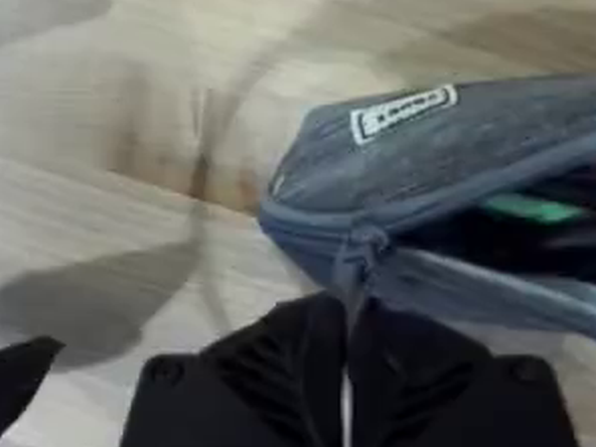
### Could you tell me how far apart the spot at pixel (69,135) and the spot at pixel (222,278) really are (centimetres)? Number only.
8.7

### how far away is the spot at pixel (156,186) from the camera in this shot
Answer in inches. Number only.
12.4

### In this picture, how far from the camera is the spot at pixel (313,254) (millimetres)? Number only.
221

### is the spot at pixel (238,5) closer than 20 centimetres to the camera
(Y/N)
N

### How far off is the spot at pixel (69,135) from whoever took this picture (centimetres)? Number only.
31.7

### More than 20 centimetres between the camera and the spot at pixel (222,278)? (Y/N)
Y

